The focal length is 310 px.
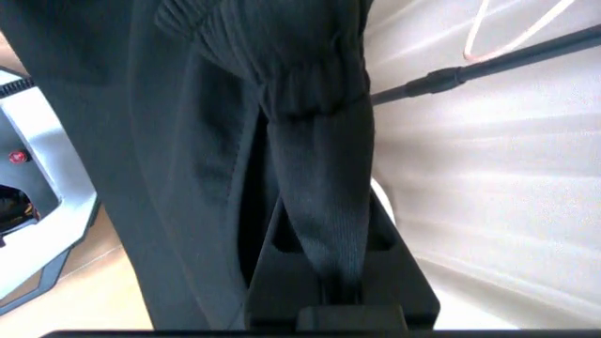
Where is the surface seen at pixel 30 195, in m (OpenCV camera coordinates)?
(-0.602, 0.067, 0.676)

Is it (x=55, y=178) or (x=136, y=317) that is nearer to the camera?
(x=55, y=178)

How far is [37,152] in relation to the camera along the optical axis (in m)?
0.663

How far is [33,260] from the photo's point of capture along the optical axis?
0.668m

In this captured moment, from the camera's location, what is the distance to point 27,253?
66.5 centimetres

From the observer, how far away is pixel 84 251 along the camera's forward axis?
0.905 m

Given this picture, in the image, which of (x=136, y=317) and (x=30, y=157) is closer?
(x=30, y=157)

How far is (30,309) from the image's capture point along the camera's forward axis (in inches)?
33.36

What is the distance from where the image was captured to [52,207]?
0.696 meters

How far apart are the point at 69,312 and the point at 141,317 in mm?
202

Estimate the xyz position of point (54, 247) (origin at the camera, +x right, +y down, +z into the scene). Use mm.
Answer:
(-559, 187, 690)

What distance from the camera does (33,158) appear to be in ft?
2.193

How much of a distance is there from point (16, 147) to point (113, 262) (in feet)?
1.500

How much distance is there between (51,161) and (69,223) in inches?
5.78

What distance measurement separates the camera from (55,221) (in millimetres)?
688

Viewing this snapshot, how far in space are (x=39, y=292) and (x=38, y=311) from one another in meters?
0.221

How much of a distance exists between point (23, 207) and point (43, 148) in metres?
0.150

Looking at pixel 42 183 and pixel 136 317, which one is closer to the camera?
pixel 42 183

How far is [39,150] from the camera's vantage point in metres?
0.668

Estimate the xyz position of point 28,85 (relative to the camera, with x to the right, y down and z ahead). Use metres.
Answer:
(-0.583, -0.173, 0.652)

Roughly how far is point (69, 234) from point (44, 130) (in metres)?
0.242
